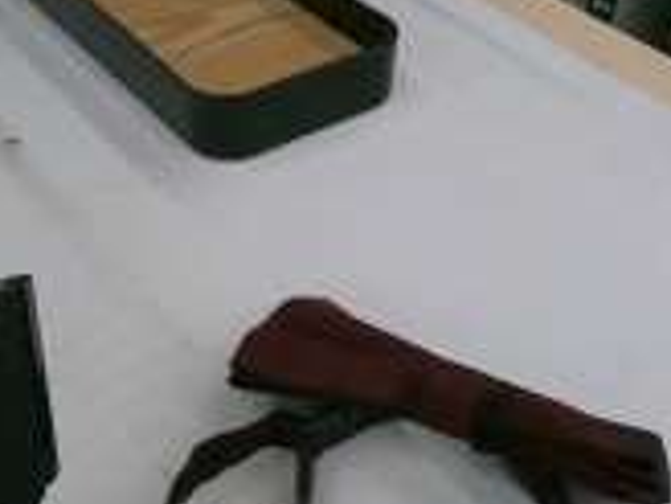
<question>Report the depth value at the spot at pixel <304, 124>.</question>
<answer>36.0 cm</answer>
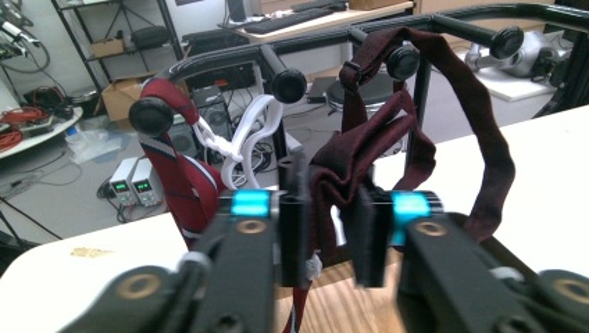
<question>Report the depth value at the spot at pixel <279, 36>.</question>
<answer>119.3 cm</answer>
